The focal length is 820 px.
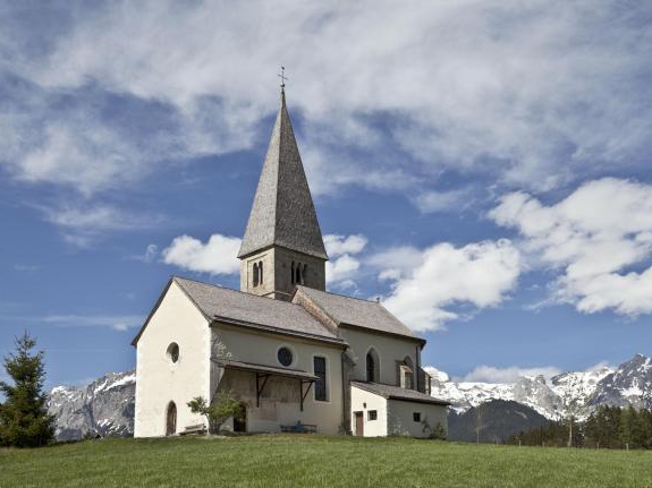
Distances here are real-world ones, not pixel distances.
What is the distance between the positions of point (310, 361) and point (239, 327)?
21.4 feet

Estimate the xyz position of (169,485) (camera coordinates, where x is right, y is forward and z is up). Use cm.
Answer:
(-437, 2275, -674)

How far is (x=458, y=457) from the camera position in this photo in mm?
29066

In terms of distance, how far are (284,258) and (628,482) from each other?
47.4 metres

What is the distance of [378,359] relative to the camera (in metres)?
59.8

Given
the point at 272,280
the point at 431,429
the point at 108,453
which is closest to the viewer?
the point at 108,453

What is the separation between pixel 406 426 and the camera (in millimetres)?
54371

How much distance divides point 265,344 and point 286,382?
2612 mm

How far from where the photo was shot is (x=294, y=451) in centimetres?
3119

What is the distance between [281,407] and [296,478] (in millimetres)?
26042

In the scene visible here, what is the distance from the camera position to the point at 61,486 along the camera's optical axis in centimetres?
2364

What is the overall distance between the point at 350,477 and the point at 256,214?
1959 inches

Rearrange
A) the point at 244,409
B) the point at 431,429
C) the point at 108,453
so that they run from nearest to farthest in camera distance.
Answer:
the point at 108,453 < the point at 244,409 < the point at 431,429

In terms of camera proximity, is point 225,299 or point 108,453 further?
point 225,299

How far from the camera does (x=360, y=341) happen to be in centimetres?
5865

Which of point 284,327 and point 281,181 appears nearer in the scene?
point 284,327

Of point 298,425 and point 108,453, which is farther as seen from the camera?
point 298,425

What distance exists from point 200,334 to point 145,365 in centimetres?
607

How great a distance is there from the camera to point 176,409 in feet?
159

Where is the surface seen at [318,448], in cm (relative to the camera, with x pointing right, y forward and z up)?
(-32, 3262, -820)

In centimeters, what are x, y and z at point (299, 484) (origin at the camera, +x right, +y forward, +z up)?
(-72, 2263, -666)

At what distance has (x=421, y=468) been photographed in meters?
26.0

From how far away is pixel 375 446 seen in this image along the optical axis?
3515 cm
